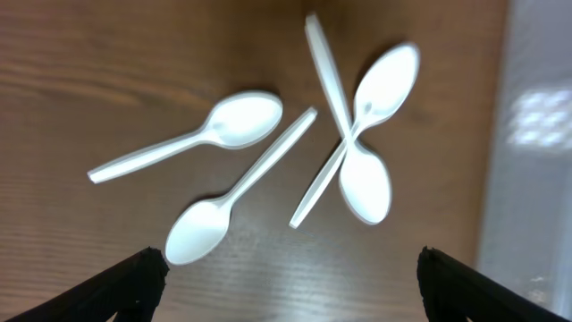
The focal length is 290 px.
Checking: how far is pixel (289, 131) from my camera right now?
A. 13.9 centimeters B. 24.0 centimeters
B
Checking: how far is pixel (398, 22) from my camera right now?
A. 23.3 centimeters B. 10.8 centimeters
A
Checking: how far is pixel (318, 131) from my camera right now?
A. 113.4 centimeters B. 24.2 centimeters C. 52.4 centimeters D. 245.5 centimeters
B
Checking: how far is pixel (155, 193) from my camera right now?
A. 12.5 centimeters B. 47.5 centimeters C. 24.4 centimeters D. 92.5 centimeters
C
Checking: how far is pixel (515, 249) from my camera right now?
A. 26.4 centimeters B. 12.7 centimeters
A
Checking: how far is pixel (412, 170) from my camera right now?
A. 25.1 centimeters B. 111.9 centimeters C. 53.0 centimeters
A
